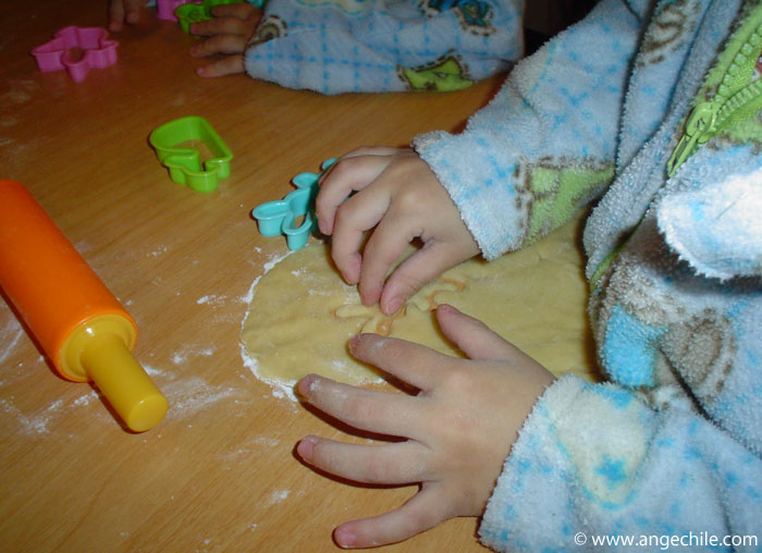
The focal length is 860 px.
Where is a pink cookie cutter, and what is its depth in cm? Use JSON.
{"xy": [84, 42], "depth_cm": 65.7}
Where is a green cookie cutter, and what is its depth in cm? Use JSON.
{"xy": [191, 156], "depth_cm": 54.2}
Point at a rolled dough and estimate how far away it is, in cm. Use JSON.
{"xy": [477, 289], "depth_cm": 48.4}
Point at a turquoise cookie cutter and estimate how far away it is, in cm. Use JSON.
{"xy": [293, 210], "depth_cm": 51.5}
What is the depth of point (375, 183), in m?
0.471
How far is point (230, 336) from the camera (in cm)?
45.1
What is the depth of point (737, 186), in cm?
27.6
